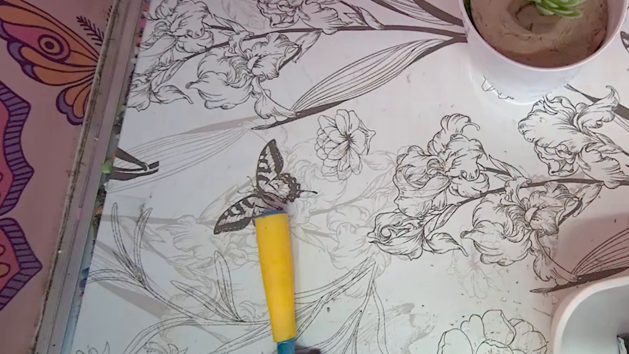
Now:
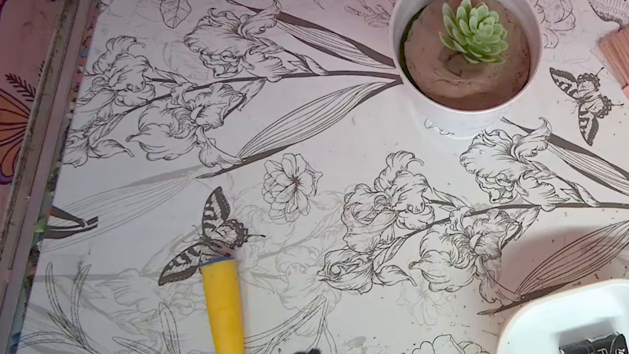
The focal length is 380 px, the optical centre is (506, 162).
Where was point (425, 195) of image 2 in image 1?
[480, 161]
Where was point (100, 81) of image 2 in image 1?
[162, 26]
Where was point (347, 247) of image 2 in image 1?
[398, 210]
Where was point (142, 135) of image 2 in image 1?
[201, 83]
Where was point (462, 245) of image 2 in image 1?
[517, 217]
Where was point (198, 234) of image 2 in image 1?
[252, 186]
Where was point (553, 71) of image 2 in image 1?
[624, 35]
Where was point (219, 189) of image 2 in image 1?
[273, 142]
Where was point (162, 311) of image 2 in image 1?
[217, 259]
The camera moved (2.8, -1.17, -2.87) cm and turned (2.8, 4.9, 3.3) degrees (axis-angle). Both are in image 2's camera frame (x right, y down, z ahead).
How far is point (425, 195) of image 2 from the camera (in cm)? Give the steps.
Same point in image 1: (480, 161)
Lens distortion: small
Corrected for the turn = (480, 161) rotated by (-2.8, -4.9, -3.3) degrees = (448, 182)
Shift in x = 448 - 425 = 23 px
Pixels from centre = 448 - 506 = -58 px
Depth = (focal length * move right - pixels from centre * move ahead) / shift = (380 * 2.8 - (-58) * (-2.87)) / 23 = (1064 - 166.46) / 23 = 897.54 / 23 = 39.0 cm
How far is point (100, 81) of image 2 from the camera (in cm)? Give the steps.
Same point in image 1: (162, 26)
Lens distortion: small, but non-square pixels can throw off triangulation
Depth by eye ≈ 37.4 cm
